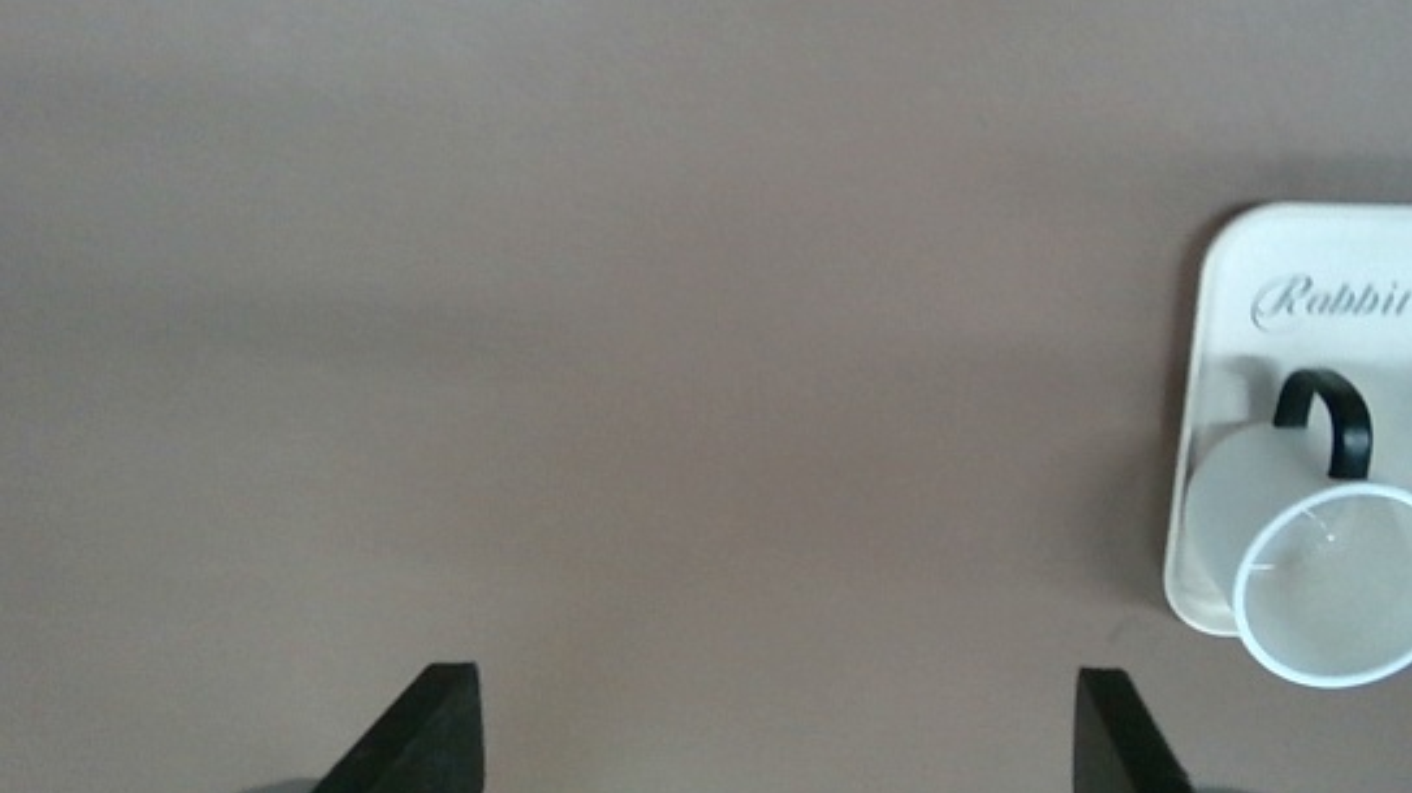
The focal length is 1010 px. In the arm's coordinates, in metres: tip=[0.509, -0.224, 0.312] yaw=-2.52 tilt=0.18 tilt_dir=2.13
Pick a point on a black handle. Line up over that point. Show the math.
Black handle: pixel (1348, 414)
Spot straight below the gripper: (825, 293)
Error right in the image ≈ 0.216 m
Error up in the image ≈ -0.039 m
Image right, in the arm's axes = (cos(yaw), sin(yaw)) = (cos(-2.52), sin(-2.52)) = (-0.813, -0.582)
Image up, in the arm's axes = (-sin(yaw), cos(yaw)) = (0.582, -0.813)
Move = error right × image right + error up × image up = 0.216 × (-0.813, -0.582) + (-0.039) × (0.582, -0.813) = (-0.198, -0.094) m
New position = tip + move = (0.509, -0.224) + (-0.198, -0.094) = (0.311, -0.318) m
Distance to move = √((-0.198)² + (-0.094)²) = 0.219 m
Lined up to begin with (within 0.02 m)? 0.219 ≥ 0.02, so no
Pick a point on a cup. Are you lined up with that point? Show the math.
Cup: pixel (1332, 562)
Spot straight below the gripper: (825, 293)
Error right in the image ≈ 0.247 m
Error up in the image ≈ -0.138 m
Image right, in the arm's axes = (cos(yaw), sin(yaw)) = (cos(-2.52), sin(-2.52)) = (-0.813, -0.582)
Image up, in the arm's axes = (-sin(yaw), cos(yaw)) = (0.582, -0.813)
Move = error right × image right + error up × image up = 0.247 × (-0.813, -0.582) + (-0.138) × (0.582, -0.813) = (-0.281, -0.032) m
New position = tip + move = (0.509, -0.224) + (-0.281, -0.032) = (0.228, -0.256) m
Distance to move = √((-0.281)² + (-0.032)²) = 0.283 m
Lined up (within 0.02 m)? 0.283 ≥ 0.02, so no
